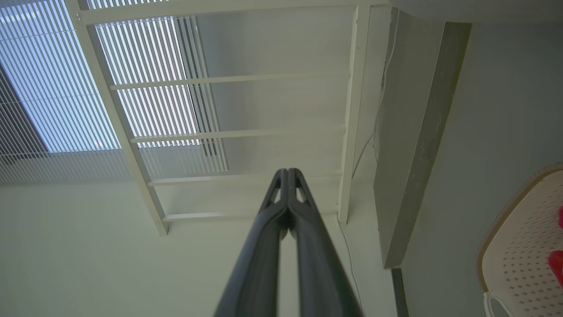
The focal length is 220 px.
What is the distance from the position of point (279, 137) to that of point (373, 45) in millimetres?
550

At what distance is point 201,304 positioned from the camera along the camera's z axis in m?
0.882

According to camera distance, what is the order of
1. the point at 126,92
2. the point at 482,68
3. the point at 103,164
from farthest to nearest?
the point at 103,164
the point at 126,92
the point at 482,68

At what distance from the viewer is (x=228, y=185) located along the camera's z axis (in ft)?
3.440

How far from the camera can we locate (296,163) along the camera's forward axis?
3.585 feet

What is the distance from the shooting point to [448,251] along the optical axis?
0.629m

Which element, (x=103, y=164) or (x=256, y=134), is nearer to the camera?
(x=256, y=134)

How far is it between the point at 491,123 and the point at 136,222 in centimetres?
137.0

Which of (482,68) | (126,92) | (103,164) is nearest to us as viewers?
(482,68)

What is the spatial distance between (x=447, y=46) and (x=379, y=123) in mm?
410

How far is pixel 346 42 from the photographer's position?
862 mm

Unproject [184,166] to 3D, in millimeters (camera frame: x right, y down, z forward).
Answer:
(-459, 43, 1019)

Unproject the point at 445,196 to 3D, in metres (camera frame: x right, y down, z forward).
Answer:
(0.494, 0.116, 0.633)

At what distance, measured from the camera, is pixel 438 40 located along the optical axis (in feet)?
1.722

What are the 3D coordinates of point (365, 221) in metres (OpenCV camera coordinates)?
(0.390, 0.295, 0.983)

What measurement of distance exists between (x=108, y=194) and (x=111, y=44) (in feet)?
2.516

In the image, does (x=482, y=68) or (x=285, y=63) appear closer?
(x=482, y=68)

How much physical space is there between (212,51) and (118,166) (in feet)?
2.602

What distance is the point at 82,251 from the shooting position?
99.2 cm

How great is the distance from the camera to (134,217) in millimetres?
1044

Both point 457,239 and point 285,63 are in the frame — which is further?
point 285,63

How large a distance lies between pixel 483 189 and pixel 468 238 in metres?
0.147

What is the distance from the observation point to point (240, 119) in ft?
3.337
